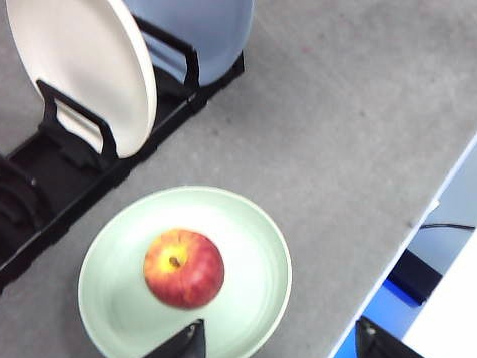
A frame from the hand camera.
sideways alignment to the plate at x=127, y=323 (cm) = left 15
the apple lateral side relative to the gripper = left
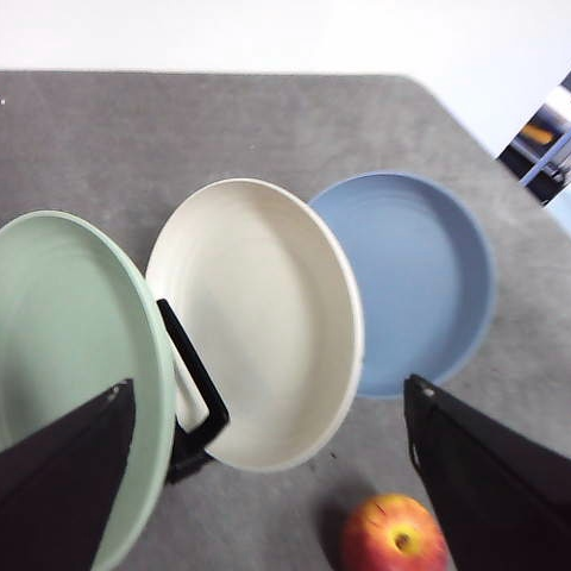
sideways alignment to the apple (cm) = right 8
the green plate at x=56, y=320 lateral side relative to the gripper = left
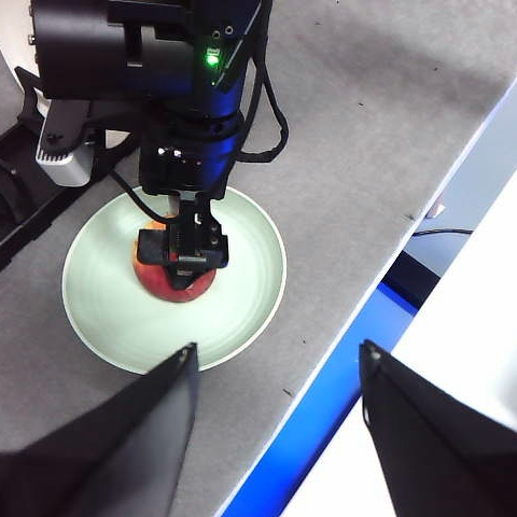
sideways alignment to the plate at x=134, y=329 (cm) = left 13
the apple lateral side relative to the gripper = left
